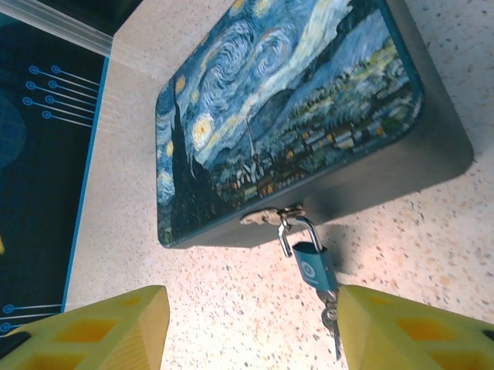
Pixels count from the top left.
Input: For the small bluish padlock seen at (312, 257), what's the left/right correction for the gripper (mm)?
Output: 34 to the right
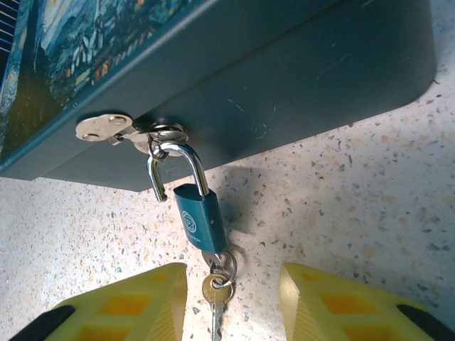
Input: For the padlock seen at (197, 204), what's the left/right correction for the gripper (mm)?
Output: 13 to the left
